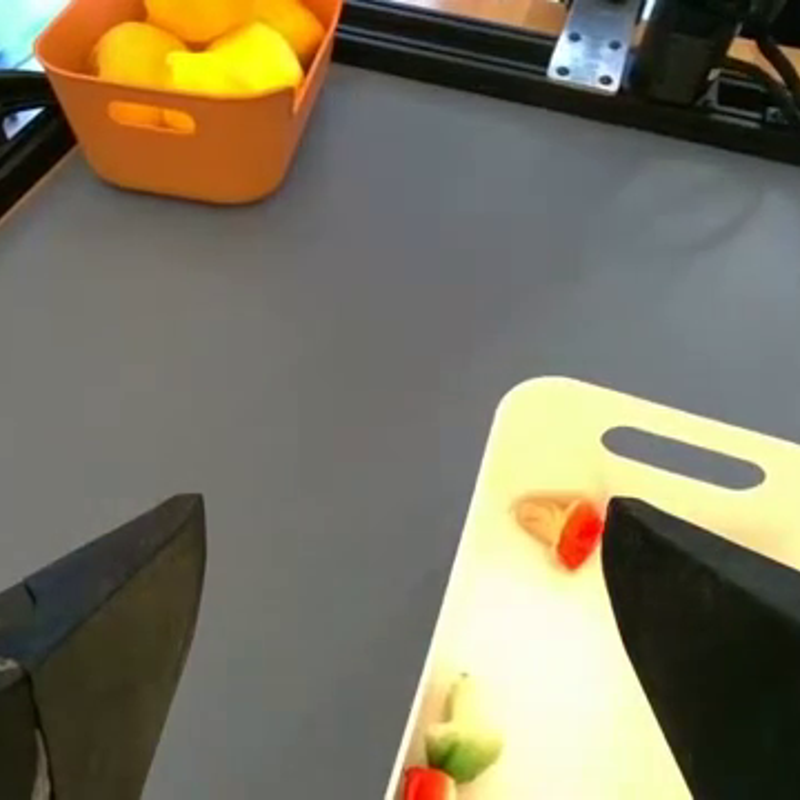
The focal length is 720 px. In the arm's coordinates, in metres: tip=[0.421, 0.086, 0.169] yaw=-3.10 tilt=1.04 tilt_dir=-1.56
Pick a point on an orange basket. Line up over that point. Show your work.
Orange basket: pixel (223, 163)
Going straight down, the gripper lands at: (352, 791)
Error right in the image ~ -0.071 m
Error up in the image ~ 0.310 m
Image right, in the arm's axes = (cos(yaw), sin(yaw)) = (cos(-3.10), sin(-3.10)) = (-0.999, -0.042)
Image up, in the arm's axes = (-sin(yaw), cos(yaw)) = (0.042, -0.999)
Move = error right * image right + error up * image up = -0.071 * (-0.999, -0.042) + 0.310 * (0.042, -0.999) = (0.084, -0.307) m
Goal = tip + move = (0.421, 0.086) + (0.084, -0.307) = (0.505, -0.221) m
Length of the move = sqrt(0.084**2 + (-0.307)**2) = 0.318 m
Lined up before moving (within 0.02 m)? 0.318 >= 0.02, so no
